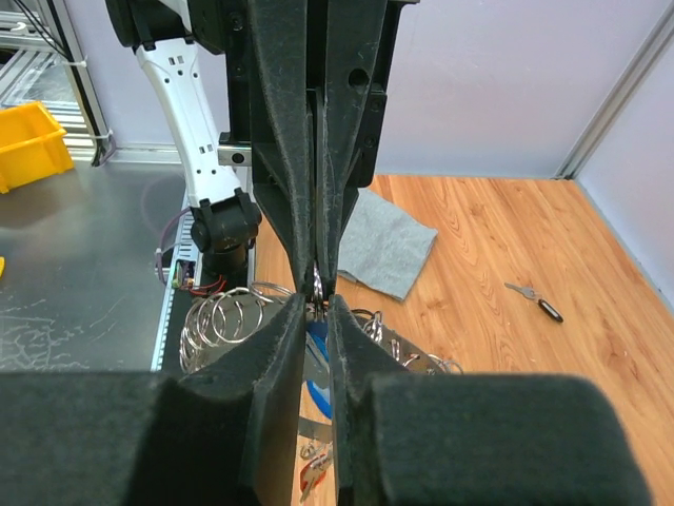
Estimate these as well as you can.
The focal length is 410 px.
<question>Give me the range from the camera to the spot at pixel column 504, row 208. (in cm)</question>
<answer>83.5 cm</answer>
<question>i need the depth for the spot at pixel column 163, row 357
(in cm)</question>
<answer>53.9 cm</answer>
<question>Out of the spot at pixel column 655, row 158 and the spot at pixel column 153, row 302, which one is the farther away?</question>
<answer>the spot at pixel column 655, row 158</answer>
<question>Estimate the camera's range to the spot at pixel column 660, row 291. (in cm)</question>
<answer>74.0 cm</answer>
<question>The spot at pixel column 78, row 215 is less than 34 cm from camera, true?</question>
<answer>no</answer>
<question>the camera and the spot at pixel column 121, row 197 more than 120 cm apart?</question>
<answer>no</answer>
<question>The spot at pixel column 655, row 158 to the spot at pixel column 121, row 197, how far? (in cm)</question>
<answer>98.5 cm</answer>
